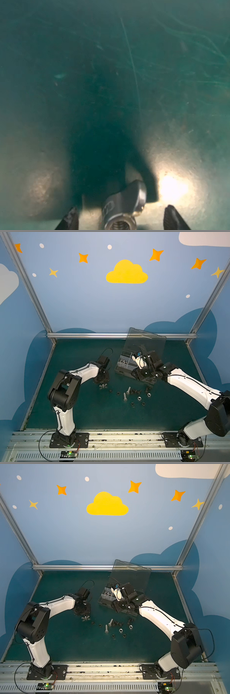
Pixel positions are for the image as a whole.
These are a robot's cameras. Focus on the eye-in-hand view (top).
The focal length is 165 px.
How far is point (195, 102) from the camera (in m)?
0.091
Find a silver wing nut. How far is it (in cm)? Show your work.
Location: (119, 225)
Edges: (102, 207), (135, 218)
Apparent span = sqrt((135 - 102)^2 + (218 - 207)^2) = 35 px
Physical span: about 2.0 cm
Depth = focal length * physical span / apparent span = 165 * 2.0 / 35 = 9.4 cm
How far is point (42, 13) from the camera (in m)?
0.074
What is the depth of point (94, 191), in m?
0.095
